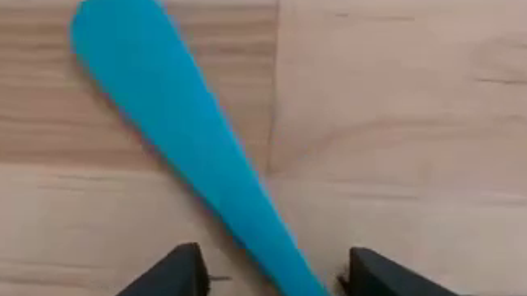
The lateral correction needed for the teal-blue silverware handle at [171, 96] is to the left.
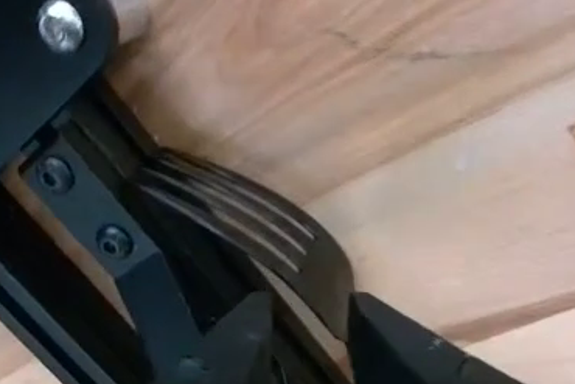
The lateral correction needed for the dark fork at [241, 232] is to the left.
